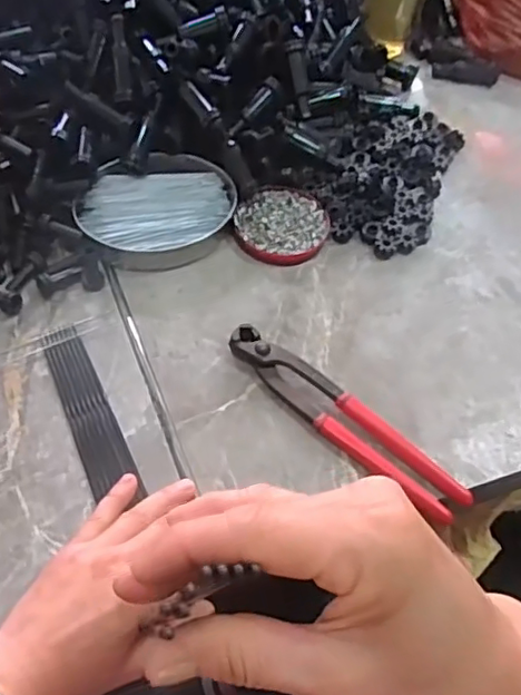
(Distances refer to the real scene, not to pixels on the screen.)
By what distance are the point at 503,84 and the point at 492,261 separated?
255 millimetres

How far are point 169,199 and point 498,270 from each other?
0.945 feet

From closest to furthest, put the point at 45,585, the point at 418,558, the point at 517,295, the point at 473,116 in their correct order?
the point at 418,558 < the point at 45,585 < the point at 517,295 < the point at 473,116

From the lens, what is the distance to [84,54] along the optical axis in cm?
56.5

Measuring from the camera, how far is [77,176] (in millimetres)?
533

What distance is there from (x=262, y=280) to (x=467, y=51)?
37.6 centimetres

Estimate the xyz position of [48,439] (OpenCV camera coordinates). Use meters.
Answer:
(-0.150, 0.065, 0.432)

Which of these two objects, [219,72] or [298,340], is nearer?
[298,340]

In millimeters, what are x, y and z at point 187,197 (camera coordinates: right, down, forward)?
(-65, -128, 566)

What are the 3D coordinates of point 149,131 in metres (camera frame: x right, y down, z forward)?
(-0.096, -0.181, 0.556)

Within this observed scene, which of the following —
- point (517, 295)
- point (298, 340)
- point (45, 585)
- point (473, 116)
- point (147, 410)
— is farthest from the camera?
point (473, 116)

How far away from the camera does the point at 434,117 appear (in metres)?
0.68

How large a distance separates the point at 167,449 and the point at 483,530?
342mm

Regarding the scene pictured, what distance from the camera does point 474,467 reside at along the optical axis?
18.33 inches

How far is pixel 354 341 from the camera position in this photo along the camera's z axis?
1.703 ft

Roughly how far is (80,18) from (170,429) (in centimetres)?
36.8

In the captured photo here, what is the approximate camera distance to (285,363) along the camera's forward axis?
0.49m

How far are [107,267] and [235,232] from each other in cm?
11.3

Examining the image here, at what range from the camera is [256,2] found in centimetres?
60.6

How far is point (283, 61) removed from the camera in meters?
0.61

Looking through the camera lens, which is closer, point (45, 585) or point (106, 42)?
point (45, 585)

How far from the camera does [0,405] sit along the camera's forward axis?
0.44 metres

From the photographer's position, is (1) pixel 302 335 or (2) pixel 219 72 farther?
(2) pixel 219 72
